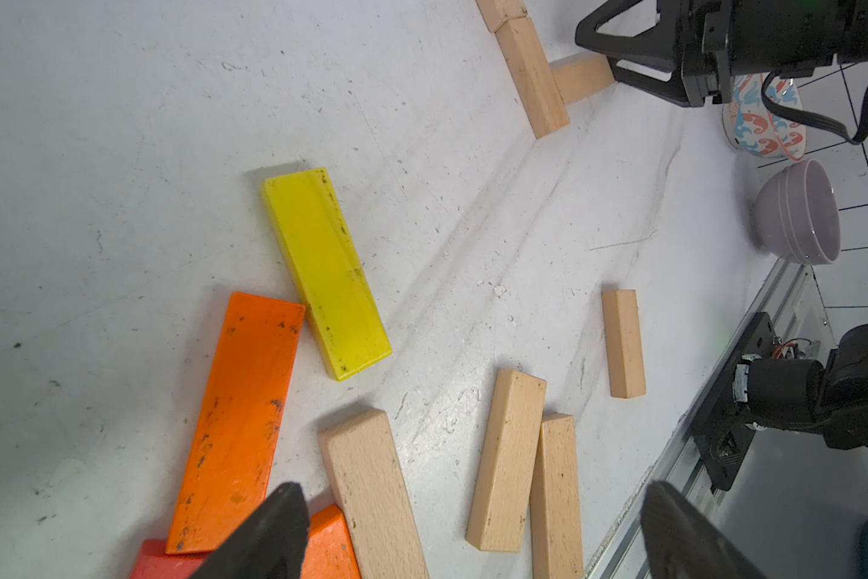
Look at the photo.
(1) How far does the camera sit from the yellow block @ (302, 202)?
A. 18.2 cm
B. 8.6 cm
Solution: A
(2) which is deeper the patterned bowl @ (769, 137) or the red block @ (161, 571)
A. the red block
B. the patterned bowl
Solution: B
(3) I'm about to grab the yellow block @ (302, 202). How wide is it?
A. 2.9 cm
B. 24.7 cm
C. 6.0 cm
D. 12.1 cm
Solution: A
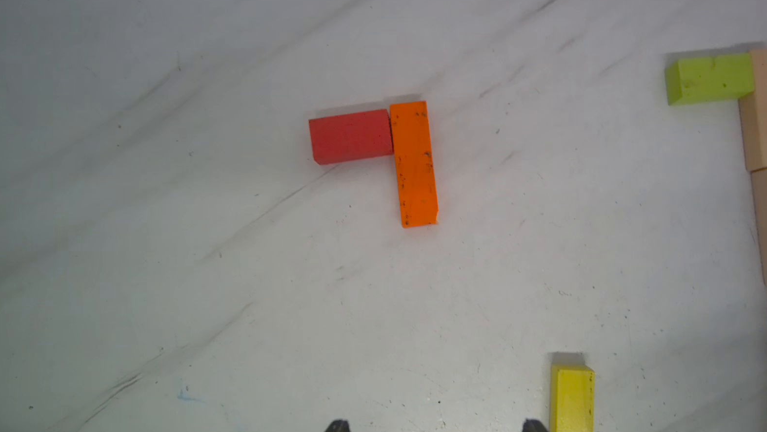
(4) How far does the camera sit from the orange block @ (410, 114)?
A. 24.7 cm
B. 17.6 cm
Solution: A
(5) I'm about to grab the red block @ (355, 136). How wide is it?
A. 3.2 cm
B. 14.7 cm
C. 6.8 cm
D. 31.5 cm
Solution: A
